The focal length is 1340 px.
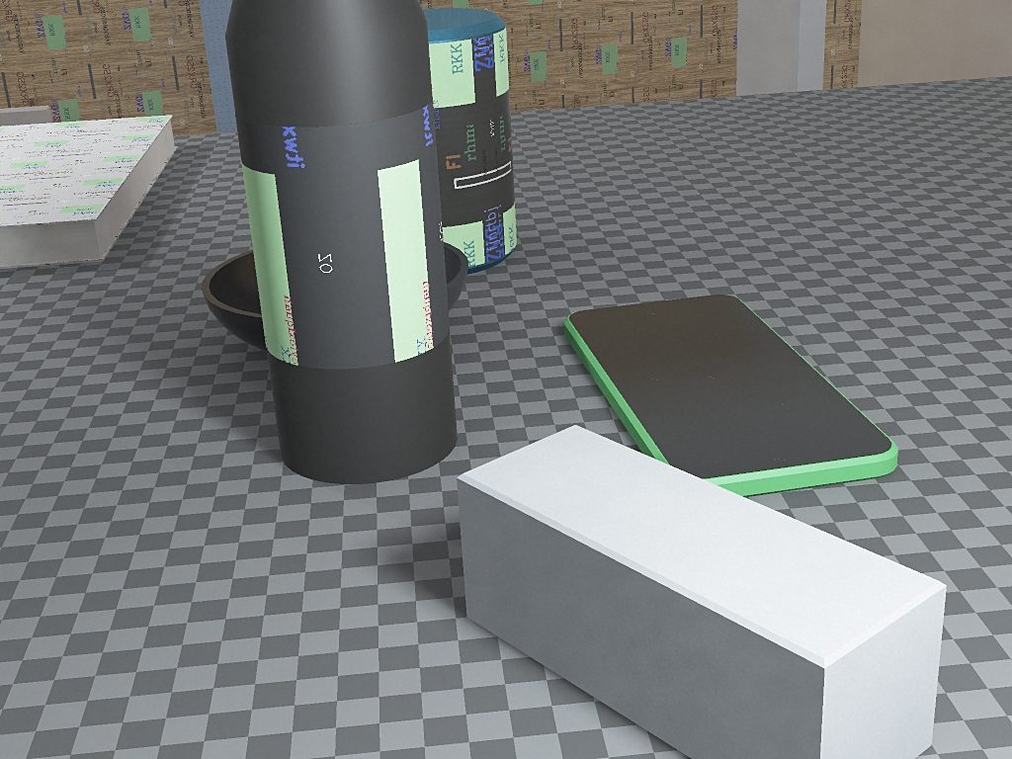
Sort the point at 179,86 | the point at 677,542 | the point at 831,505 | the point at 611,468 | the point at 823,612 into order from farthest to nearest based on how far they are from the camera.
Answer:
the point at 179,86, the point at 831,505, the point at 611,468, the point at 677,542, the point at 823,612

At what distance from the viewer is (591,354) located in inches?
19.43

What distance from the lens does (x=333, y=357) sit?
0.41 metres

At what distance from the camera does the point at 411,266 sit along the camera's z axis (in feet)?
1.33

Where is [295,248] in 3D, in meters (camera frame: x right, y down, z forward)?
(-0.062, -0.039, 0.397)

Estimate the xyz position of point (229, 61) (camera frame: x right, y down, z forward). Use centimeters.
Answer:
(-8.1, -9.3, 39.2)

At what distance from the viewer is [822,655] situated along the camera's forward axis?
0.26 metres

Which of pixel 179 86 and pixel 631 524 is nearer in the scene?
pixel 631 524

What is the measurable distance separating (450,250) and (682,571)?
0.941 feet

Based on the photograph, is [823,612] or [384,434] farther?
[384,434]

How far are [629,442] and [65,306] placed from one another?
288 millimetres

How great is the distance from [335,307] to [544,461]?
9.8 centimetres

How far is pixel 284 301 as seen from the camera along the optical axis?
16.04 inches

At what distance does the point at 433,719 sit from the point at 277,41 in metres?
0.19

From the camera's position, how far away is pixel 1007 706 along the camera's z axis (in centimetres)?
30.8

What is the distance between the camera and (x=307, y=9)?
1.214 feet

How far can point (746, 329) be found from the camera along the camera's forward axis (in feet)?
1.67
